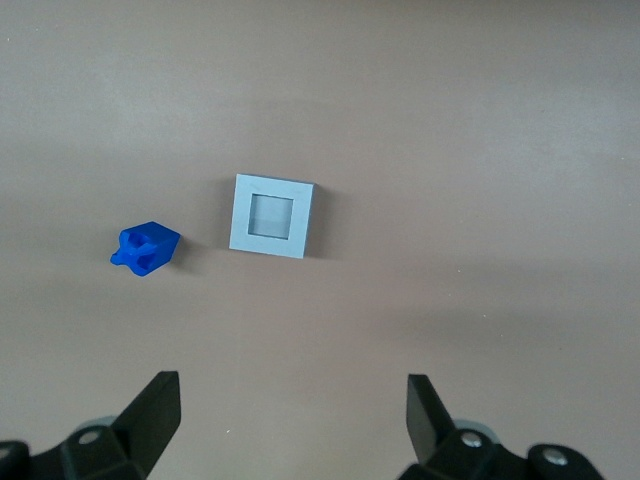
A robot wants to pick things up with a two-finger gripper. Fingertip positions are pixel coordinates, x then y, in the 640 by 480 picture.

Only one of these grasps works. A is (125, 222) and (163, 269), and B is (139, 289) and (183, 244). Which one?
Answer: A

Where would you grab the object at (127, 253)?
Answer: [[127, 275], [152, 219]]

